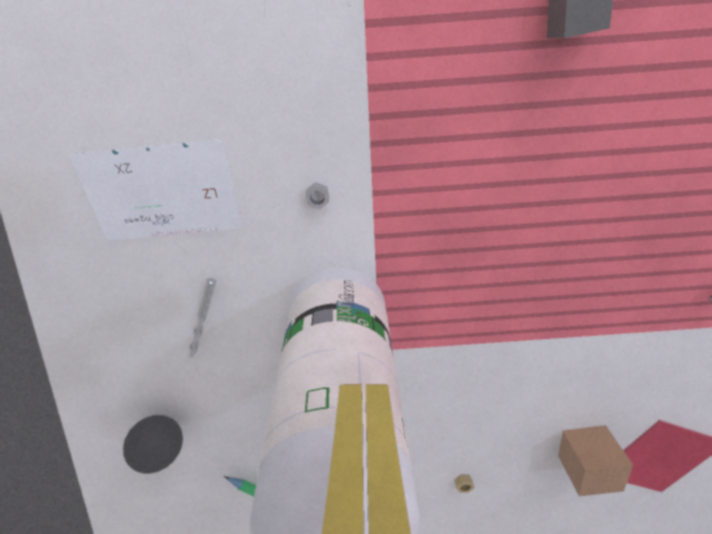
How far does point x=199, y=109 lie from the point of view of this shot?

21.2cm

How far off is the block @ x=577, y=17 from whoever took this picture?

18.0cm

Which one's further back, the bottle @ x=306, y=397 or the nut @ x=317, y=203?

the nut

How far off is the cube @ x=594, y=461 from whoever took this picture?

32.9cm

Determine the distance from the cube @ x=594, y=461 to the ball @ x=152, y=444.

35.3cm

Does the ball @ x=152, y=444 or point x=21, y=40 sit farther from the camera?

the ball @ x=152, y=444

